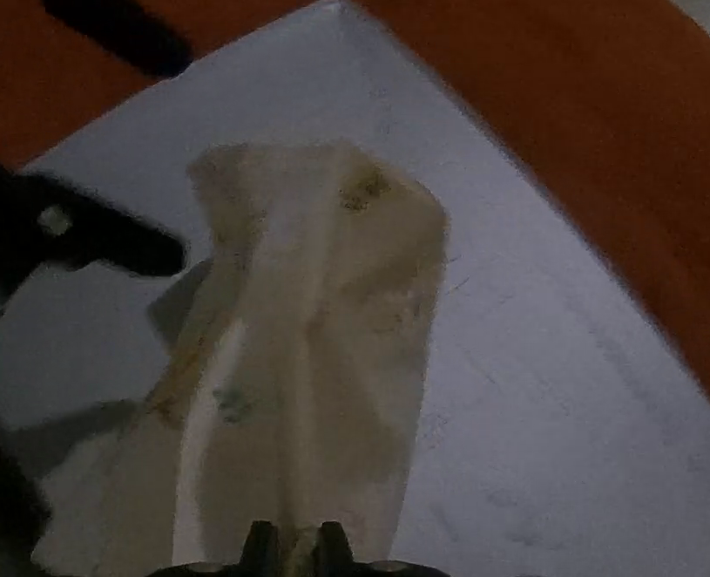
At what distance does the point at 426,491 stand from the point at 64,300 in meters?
0.18

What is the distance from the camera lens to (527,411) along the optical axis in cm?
26.8

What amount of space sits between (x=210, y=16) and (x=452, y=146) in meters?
0.19

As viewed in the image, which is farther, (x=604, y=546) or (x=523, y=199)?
(x=523, y=199)

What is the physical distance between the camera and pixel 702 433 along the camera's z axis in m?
0.27

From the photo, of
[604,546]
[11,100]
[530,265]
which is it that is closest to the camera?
[604,546]

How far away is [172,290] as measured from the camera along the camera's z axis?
0.931 feet

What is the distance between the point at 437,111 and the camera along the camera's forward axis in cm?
32.6

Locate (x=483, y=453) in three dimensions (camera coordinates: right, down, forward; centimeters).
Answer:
(5.4, 6.7, 26.1)

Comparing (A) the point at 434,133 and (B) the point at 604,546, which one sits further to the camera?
(A) the point at 434,133

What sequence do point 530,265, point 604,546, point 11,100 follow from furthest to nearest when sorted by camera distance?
point 11,100 → point 530,265 → point 604,546

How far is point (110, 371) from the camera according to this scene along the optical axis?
26.9 centimetres

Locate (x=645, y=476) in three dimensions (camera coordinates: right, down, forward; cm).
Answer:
(13.0, 7.8, 26.0)

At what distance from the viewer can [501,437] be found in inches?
10.40

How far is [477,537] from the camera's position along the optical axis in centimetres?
24.9

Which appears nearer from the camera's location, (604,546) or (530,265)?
(604,546)

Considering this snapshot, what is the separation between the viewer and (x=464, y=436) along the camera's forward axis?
0.866ft

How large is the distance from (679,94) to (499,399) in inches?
10.41

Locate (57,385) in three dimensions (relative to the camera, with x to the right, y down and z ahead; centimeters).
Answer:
(-13.2, 4.0, 26.6)

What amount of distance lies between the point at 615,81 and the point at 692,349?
18.0 cm

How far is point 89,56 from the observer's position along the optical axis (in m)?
0.38

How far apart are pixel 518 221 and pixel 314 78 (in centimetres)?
12.9

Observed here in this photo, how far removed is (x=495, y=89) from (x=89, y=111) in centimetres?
24.0
